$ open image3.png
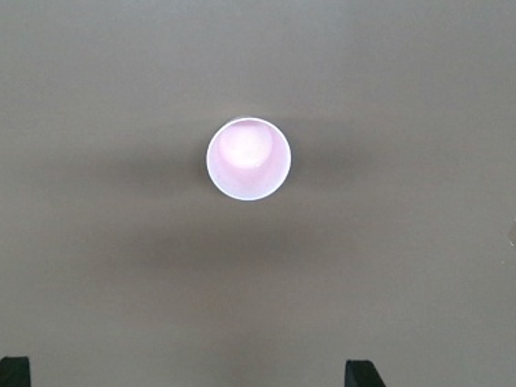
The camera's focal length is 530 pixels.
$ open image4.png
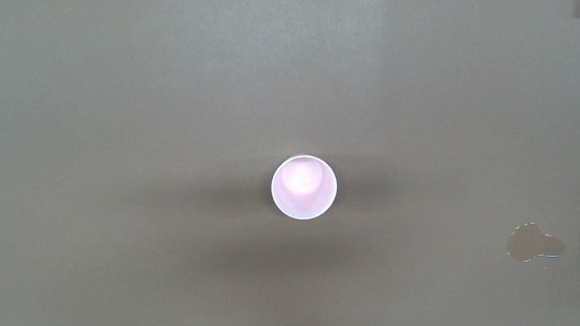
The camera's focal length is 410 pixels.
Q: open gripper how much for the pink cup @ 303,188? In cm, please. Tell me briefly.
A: My estimate is 8.8 centimeters.
